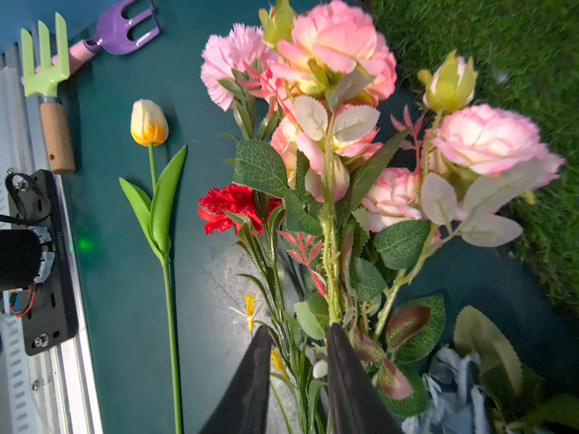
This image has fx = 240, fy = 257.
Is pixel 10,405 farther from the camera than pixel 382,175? yes
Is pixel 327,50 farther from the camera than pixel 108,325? no
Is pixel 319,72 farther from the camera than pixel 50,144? no
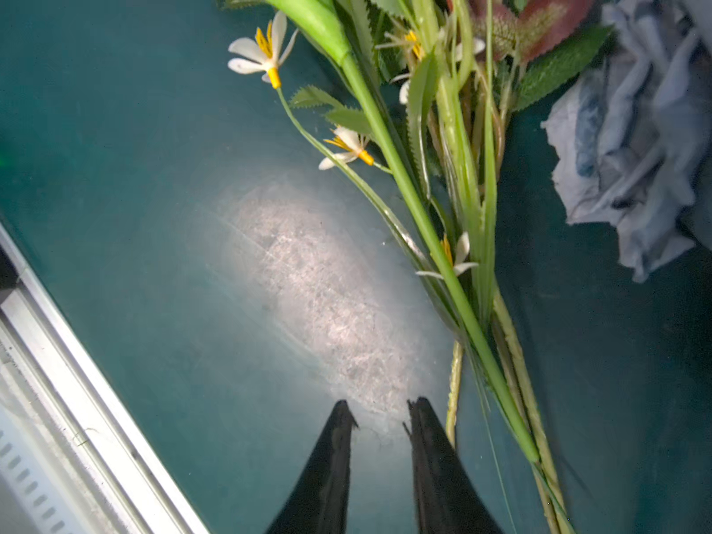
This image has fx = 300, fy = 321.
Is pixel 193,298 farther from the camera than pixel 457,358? yes
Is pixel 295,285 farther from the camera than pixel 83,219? no
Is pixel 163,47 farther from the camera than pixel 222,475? no
